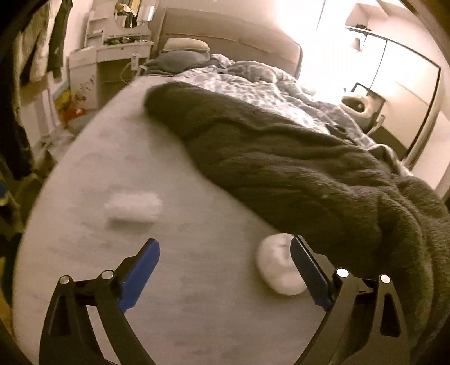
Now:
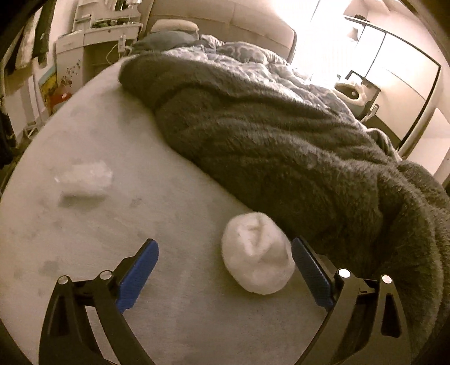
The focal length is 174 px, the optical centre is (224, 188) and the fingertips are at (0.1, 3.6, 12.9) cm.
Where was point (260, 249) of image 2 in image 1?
[289, 261]
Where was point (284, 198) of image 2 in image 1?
[303, 221]
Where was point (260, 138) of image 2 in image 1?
[284, 171]
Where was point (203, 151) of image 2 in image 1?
[237, 182]
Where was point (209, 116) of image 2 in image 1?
[240, 150]
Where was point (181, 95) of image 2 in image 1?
[214, 130]
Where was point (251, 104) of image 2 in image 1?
[272, 136]
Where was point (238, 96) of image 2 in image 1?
[262, 129]
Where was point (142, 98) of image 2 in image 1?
[169, 125]
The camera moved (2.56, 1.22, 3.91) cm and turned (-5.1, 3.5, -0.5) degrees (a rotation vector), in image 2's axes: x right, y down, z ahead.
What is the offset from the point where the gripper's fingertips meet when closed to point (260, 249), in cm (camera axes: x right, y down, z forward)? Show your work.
Match in image 1: (289, 261)
Lens distortion: too large to triangulate
Estimated depth ≈ 10.7 cm
Right of the camera ≈ 2.3 cm
Down from the camera ≈ 4.0 cm
From the fingertips = (right, down, depth) - fingertips = (2.3, 4.0, 10.7) - (0.1, 3.6, 12.9) = (2.2, 0.4, -2.2) cm
Between the fingers? maybe
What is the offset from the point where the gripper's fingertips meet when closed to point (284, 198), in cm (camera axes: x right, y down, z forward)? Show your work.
Match in image 1: (303, 221)
Lens distortion: small
Without the rotation = (303, 221) rotated by (5.1, -3.5, 0.5) degrees = (289, 205)
Shift in y = 205 - 198 = 7 px, too small to triangulate
Estimated depth ≈ 14.3 cm
Right of the camera ≈ 5.1 cm
Down from the camera ≈ 0.9 cm
From the fingertips = (right, down, depth) - fingertips = (5.1, 0.9, 14.3) - (0.1, 3.6, 12.9) = (5.0, -2.7, 1.4) cm
Between the fingers? no
